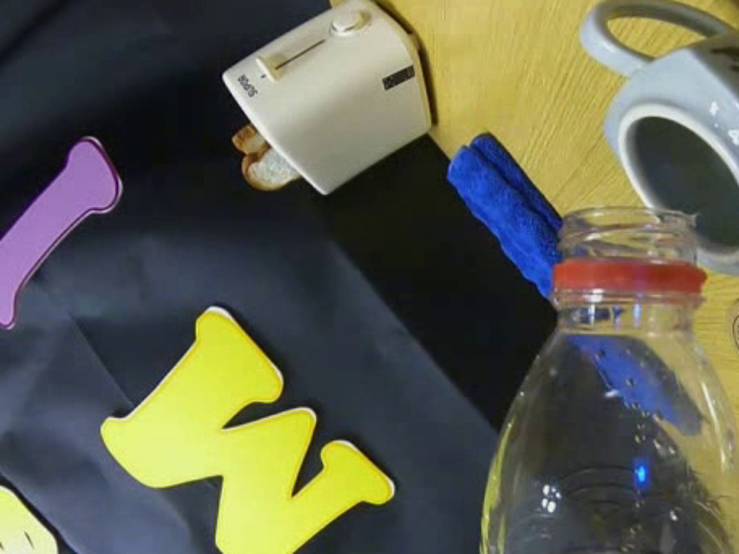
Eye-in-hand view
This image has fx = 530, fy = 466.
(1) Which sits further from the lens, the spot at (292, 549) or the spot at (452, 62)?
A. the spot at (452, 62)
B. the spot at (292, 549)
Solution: B
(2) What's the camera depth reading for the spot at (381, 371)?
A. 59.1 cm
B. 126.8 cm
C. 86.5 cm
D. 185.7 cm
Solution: A
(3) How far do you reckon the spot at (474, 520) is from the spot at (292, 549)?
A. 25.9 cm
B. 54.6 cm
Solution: A
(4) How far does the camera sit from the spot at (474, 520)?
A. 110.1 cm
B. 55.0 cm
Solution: B
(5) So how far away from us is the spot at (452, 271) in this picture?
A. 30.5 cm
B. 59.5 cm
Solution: B
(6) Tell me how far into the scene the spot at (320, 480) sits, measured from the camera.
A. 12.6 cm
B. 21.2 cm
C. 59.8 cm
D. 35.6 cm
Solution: C
